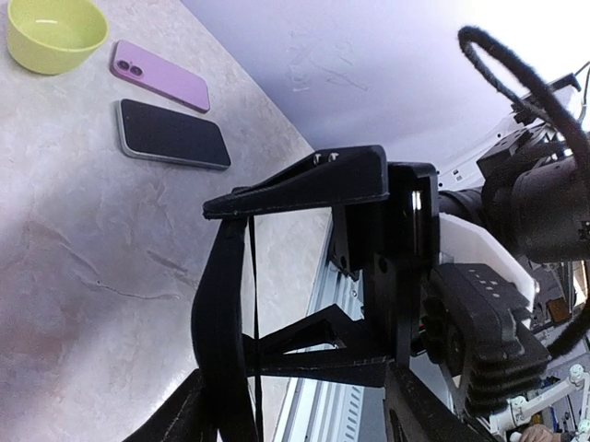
Left or right of the claw is the green bowl at (53, 34)? Left.
how far do I still have to push forward to be even with the green bowl at (53, 34)
(Unit: centimeters) About 23.5 cm.
Okay so which is closer to the fingers, the purple phone at (134, 64) or the black phone at (157, 133)? The black phone.
